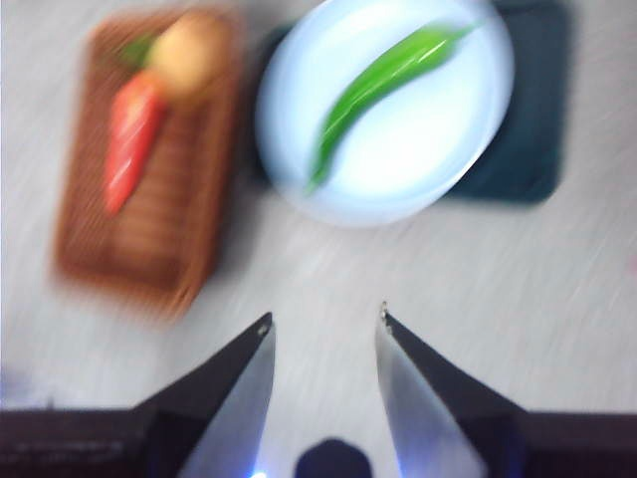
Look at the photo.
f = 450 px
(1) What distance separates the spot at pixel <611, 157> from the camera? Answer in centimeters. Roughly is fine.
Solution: 31
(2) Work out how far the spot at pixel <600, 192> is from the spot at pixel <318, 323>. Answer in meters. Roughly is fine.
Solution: 0.24
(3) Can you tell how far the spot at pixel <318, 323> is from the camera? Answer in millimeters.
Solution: 394
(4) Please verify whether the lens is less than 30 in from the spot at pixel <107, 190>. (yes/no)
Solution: yes
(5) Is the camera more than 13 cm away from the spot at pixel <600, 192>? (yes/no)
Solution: yes
